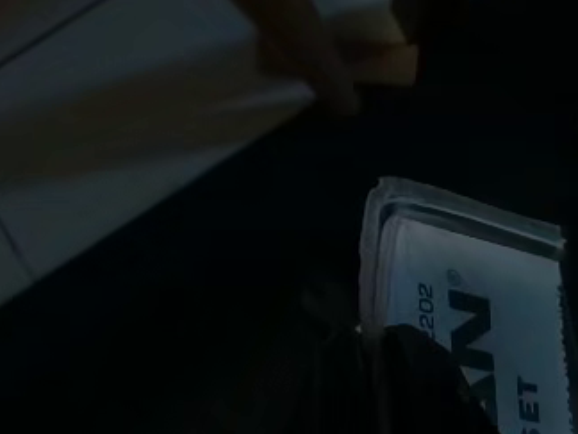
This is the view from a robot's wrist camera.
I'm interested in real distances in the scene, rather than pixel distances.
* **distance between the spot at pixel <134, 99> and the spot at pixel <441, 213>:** 0.593 meters.
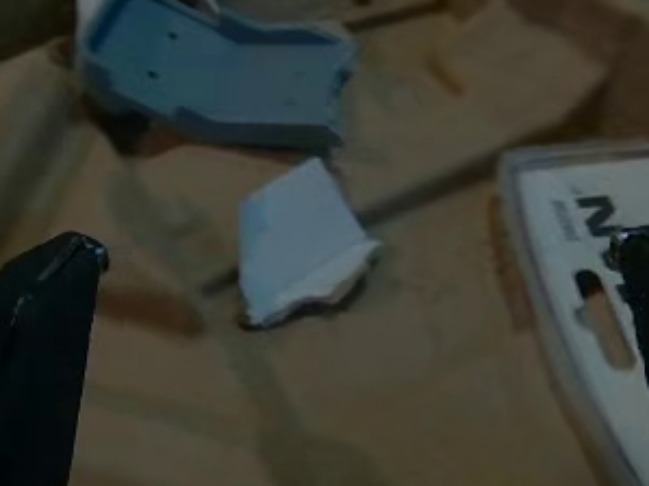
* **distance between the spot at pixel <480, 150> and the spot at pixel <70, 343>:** 0.183 meters.
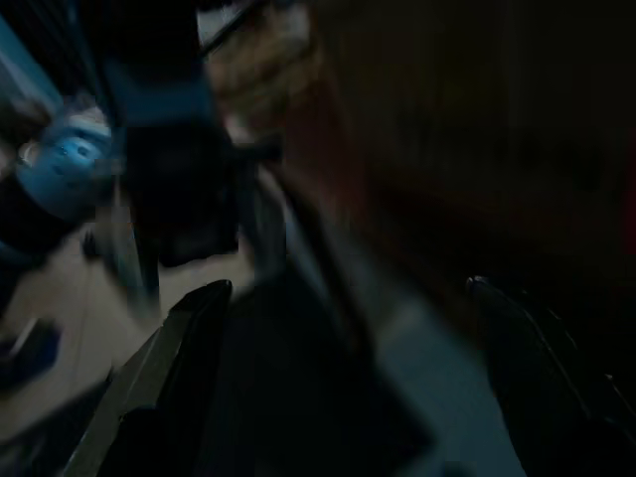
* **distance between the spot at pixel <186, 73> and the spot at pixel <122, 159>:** 0.044 meters.
